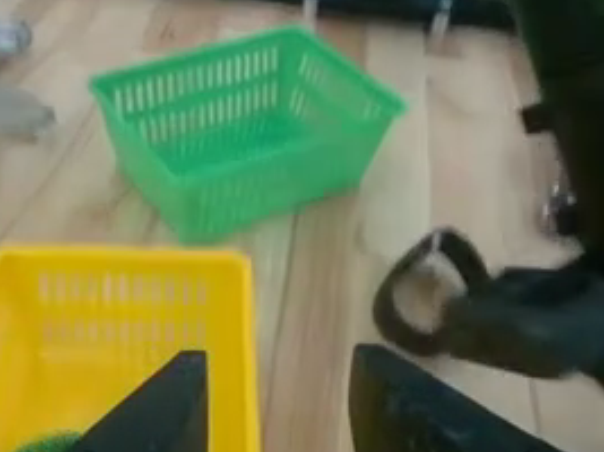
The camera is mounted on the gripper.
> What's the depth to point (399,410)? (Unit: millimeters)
That's 85 millimeters.
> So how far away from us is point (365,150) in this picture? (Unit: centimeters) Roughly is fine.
Maybe 43 centimeters.
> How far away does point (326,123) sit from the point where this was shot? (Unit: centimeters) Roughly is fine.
Approximately 49 centimeters.
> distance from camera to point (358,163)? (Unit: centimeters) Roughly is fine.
I'd say 43 centimeters.
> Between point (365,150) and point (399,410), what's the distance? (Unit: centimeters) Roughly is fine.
It comes to 35 centimeters.
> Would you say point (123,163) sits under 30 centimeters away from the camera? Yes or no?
no
